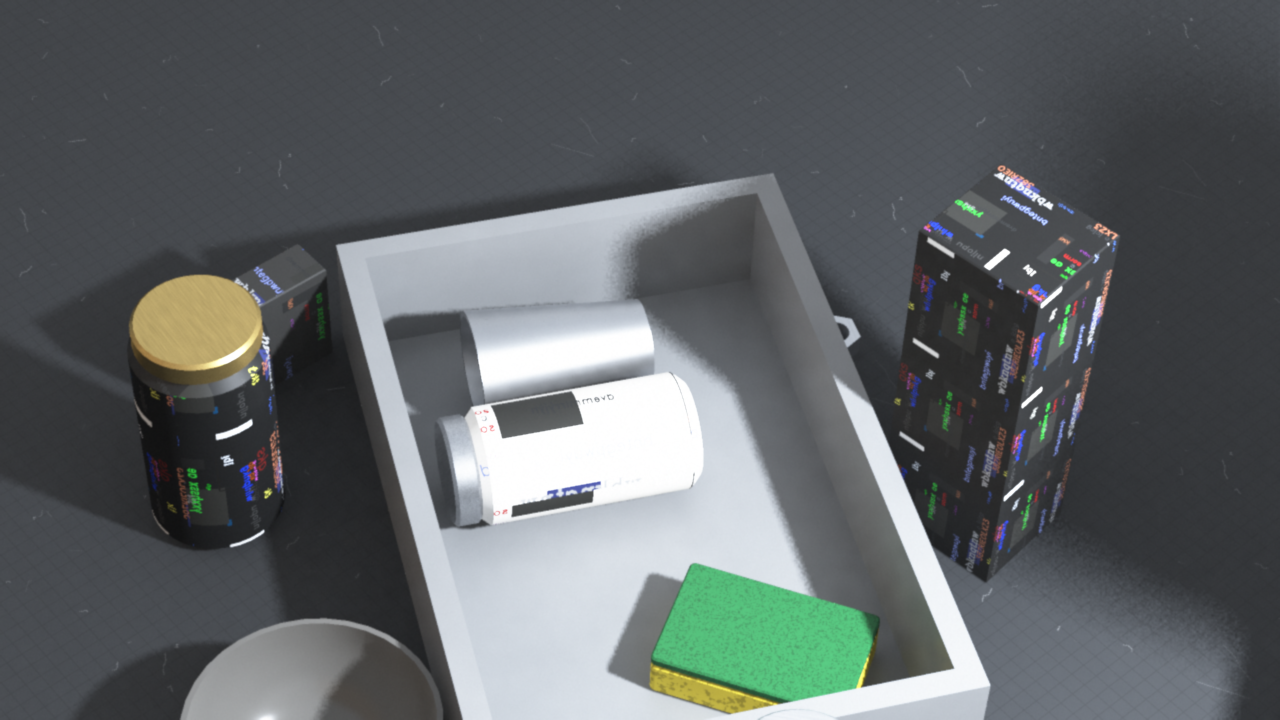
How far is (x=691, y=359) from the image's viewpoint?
1647 millimetres

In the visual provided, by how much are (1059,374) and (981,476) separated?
0.07m

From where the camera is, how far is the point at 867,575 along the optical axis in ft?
5.06

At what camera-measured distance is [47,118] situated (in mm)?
1776

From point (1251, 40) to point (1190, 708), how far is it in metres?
0.55

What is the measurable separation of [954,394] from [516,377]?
0.25 m

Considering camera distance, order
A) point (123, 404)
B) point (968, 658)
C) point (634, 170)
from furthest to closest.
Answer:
point (634, 170)
point (123, 404)
point (968, 658)

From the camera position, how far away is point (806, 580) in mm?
1538

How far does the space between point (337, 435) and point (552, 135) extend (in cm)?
28.0

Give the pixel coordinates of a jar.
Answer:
(569,450)

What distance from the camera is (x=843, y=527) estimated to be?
156.4 cm

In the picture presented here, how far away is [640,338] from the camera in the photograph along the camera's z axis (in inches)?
62.43

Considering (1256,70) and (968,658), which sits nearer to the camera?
(968,658)

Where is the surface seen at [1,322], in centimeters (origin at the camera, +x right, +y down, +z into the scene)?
(-37.6, -2.2, 165.7)

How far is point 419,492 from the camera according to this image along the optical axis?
1.48 metres

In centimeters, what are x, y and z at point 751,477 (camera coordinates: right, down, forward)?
(6.3, 6.6, 158.7)

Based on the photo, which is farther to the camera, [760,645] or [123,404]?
[123,404]

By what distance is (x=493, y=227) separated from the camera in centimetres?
161.5
